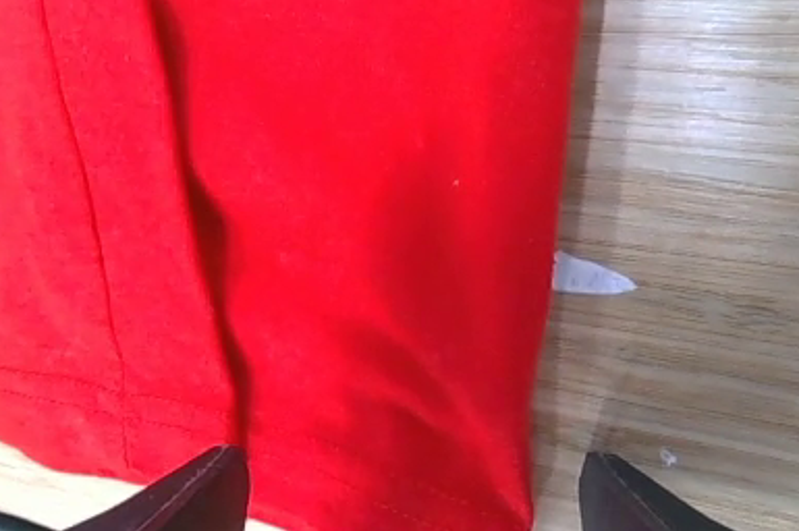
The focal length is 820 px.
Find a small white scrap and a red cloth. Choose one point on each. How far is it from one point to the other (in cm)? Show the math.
Small white scrap: at (575, 274), depth ≈ 14.2 cm
Red cloth: at (169, 169), depth ≈ 15.9 cm
Difference across the image ≈ 8.0 cm
Depth difference = 15.9 - 14.2 = 1.7 cm
Total distance = √(difference across the image² + depth difference²) = √(8.0² + 1.7²) = 8.2 cm
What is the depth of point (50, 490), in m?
0.226
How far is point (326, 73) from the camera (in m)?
0.141
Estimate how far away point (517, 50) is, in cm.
12.4
